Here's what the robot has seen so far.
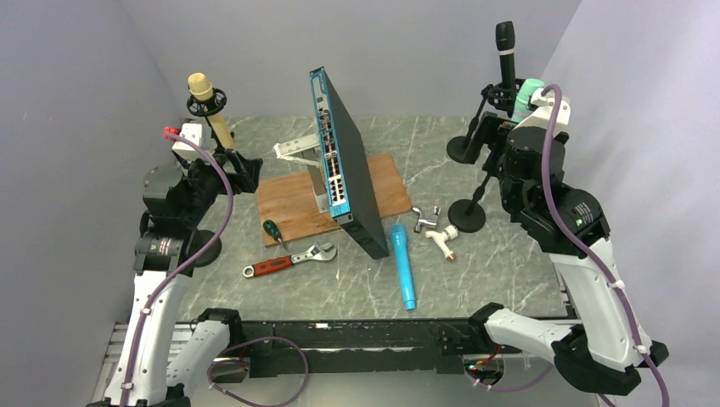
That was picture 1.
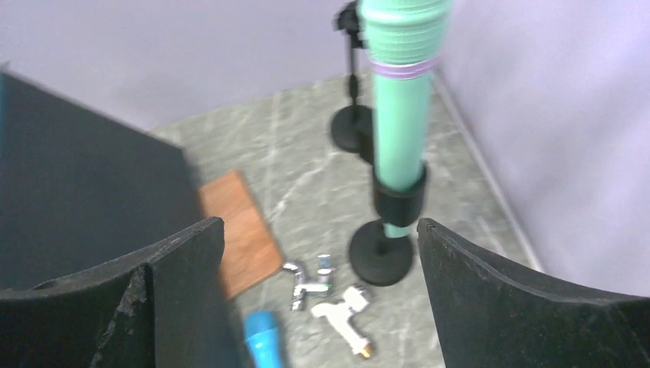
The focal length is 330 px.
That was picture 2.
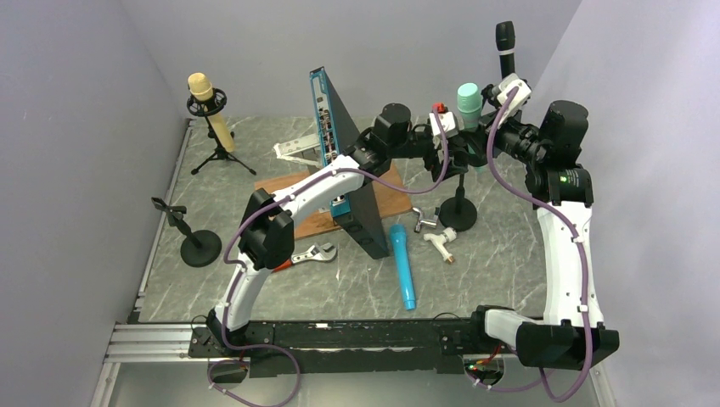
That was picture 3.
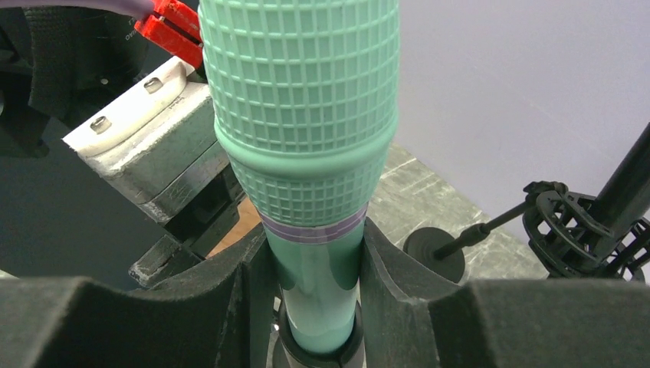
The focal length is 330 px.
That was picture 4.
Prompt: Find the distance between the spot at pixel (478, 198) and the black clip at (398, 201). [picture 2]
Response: about 39.9 centimeters

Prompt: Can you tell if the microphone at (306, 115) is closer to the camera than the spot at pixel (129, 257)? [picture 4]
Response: yes

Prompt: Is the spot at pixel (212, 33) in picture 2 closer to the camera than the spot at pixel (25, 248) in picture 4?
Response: no

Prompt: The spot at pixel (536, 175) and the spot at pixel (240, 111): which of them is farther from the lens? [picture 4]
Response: the spot at pixel (536, 175)

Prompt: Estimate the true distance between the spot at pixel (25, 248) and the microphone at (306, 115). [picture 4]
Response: about 35.8 centimeters

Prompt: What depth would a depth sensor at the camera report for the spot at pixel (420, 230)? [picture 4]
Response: about 58.7 centimeters

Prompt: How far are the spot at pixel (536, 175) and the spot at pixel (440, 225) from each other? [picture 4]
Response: about 17.7 centimeters

